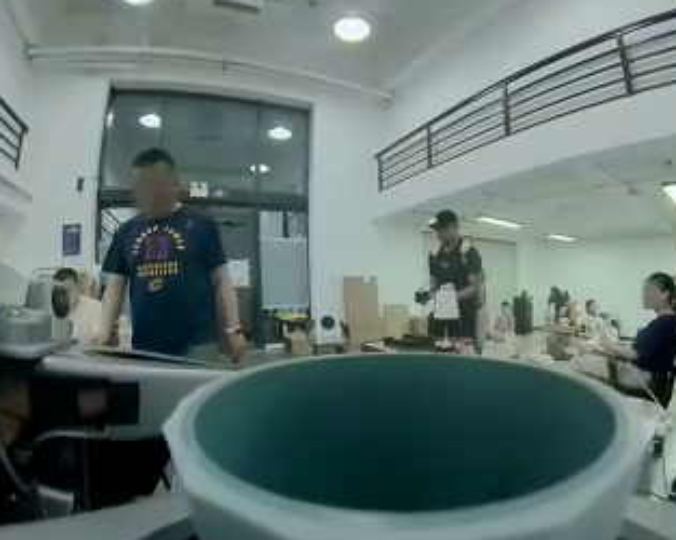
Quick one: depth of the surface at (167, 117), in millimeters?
5475 millimeters

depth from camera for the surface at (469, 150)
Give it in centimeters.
406.8 centimeters

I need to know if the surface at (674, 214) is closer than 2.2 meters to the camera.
nope

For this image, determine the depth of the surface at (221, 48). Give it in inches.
203.7 inches

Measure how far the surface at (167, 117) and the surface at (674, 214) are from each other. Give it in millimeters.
8555 millimeters

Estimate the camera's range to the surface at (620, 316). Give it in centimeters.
489.3 centimeters

